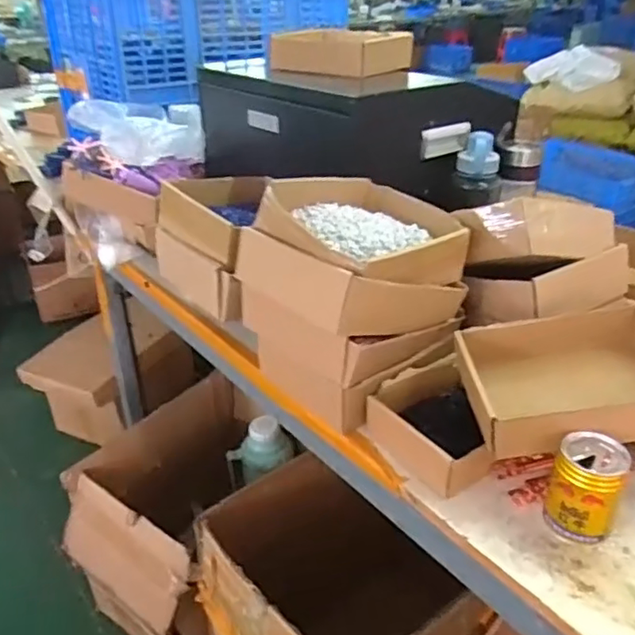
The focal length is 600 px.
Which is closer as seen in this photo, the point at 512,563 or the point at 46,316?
the point at 512,563

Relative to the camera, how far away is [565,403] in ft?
2.25

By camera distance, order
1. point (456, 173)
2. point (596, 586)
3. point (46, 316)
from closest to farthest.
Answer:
point (596, 586) → point (456, 173) → point (46, 316)

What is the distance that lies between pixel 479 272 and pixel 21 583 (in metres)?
1.15

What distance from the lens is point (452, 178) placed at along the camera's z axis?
0.93 m

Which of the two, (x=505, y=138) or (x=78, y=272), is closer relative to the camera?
(x=505, y=138)

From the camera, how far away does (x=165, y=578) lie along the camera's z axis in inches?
38.25

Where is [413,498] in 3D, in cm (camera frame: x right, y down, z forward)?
(10.0, 18.9, 62.5)

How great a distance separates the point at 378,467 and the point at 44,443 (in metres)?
1.29

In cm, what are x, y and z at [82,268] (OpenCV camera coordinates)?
(-50.3, -10.5, 128.0)

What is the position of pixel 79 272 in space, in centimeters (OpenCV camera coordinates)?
(-51.0, -9.6, 128.1)

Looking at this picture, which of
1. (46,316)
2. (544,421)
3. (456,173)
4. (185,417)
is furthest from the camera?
(46,316)

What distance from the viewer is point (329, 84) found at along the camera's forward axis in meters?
0.96

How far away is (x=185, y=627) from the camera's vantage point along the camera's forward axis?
104.1 cm

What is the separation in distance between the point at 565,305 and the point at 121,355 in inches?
37.57

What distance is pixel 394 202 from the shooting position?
791mm

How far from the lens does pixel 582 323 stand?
68.2 cm

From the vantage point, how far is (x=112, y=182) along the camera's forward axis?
40.94 inches

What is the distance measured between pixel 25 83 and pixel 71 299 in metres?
0.98

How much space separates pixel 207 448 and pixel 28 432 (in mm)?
670

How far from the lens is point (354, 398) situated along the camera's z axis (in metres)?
0.68

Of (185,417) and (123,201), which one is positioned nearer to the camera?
(123,201)

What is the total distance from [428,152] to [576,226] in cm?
25.1
